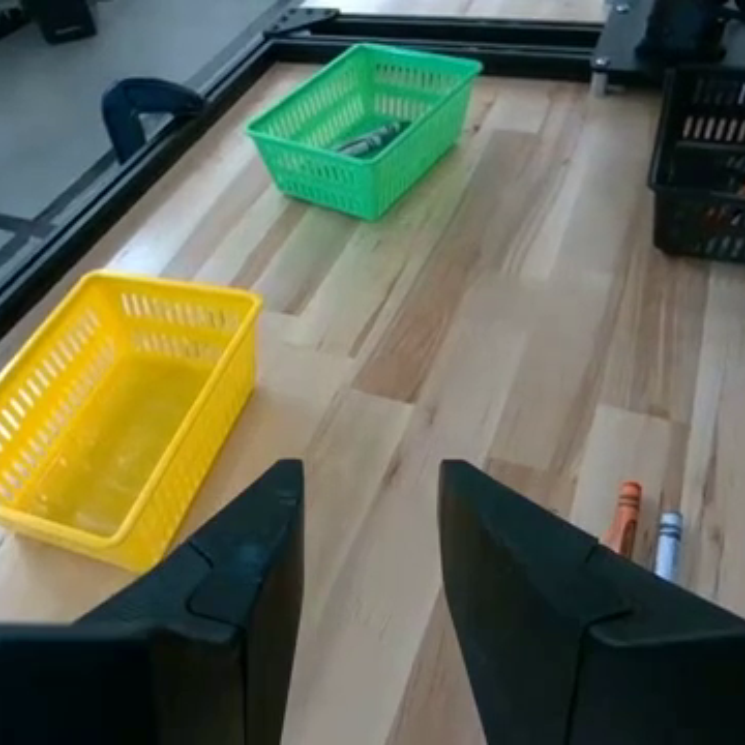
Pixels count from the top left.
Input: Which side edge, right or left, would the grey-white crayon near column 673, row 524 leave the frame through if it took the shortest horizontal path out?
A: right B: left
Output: A
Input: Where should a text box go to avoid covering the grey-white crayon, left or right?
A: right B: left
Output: B
